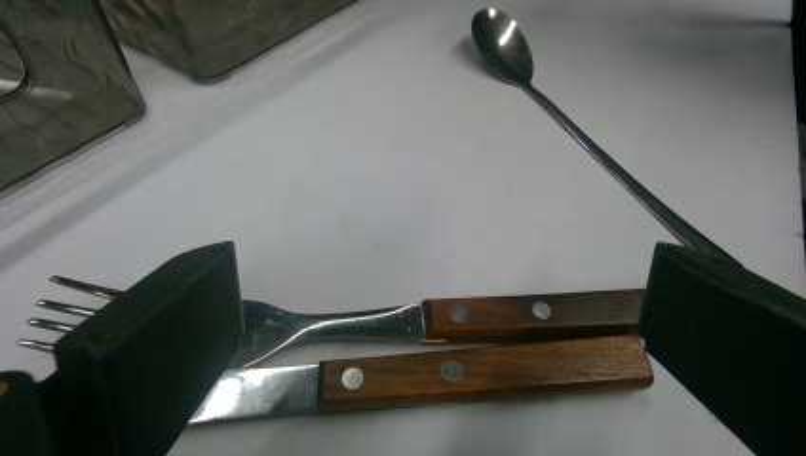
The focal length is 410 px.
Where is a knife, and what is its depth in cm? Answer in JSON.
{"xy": [599, 363], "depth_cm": 11.9}
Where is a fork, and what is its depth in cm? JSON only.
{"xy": [508, 318], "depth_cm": 12.7}
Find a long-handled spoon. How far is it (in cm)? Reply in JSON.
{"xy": [498, 38], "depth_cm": 22.5}
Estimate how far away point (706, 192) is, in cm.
18.7
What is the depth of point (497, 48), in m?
0.224
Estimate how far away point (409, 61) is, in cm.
23.3
